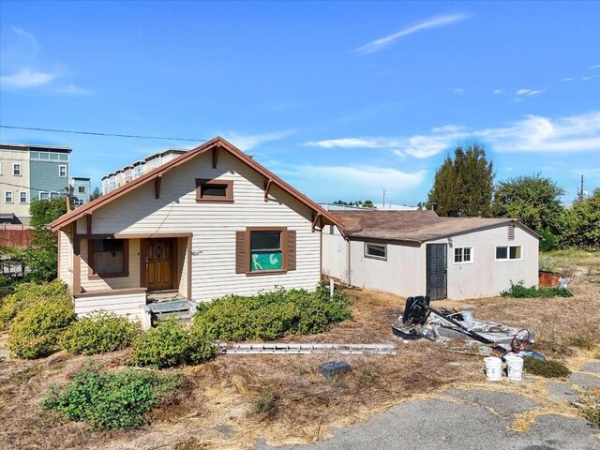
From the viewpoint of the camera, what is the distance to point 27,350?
9523mm

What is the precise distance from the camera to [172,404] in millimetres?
7078

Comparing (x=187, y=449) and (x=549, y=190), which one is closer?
(x=187, y=449)

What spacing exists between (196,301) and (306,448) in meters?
8.23

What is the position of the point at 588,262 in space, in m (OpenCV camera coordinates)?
(18.67, 2.46, 28.33)

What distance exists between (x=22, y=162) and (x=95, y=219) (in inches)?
1747

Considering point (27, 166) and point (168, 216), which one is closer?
point (168, 216)

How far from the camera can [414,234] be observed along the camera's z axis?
1712 cm

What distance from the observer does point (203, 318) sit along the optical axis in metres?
11.1

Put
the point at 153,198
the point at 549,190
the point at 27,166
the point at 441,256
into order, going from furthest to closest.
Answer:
1. the point at 27,166
2. the point at 549,190
3. the point at 441,256
4. the point at 153,198

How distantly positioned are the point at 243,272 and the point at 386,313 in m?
4.84

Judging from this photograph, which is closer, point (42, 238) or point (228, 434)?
point (228, 434)

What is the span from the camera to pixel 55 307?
35.8ft

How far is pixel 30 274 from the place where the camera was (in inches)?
686

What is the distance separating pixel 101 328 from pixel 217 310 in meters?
2.73

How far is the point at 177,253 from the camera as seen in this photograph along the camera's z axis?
14.3 meters

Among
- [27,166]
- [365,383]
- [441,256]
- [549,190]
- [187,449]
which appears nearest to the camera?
[187,449]

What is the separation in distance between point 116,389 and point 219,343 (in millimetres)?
3467

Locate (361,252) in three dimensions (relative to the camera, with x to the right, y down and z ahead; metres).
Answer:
(2.73, 1.23, 19.47)

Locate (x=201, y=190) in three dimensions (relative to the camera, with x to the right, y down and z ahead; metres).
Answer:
(-3.06, -1.06, 13.52)

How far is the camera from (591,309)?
50.0ft

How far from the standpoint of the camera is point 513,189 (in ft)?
131

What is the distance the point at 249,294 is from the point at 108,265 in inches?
172
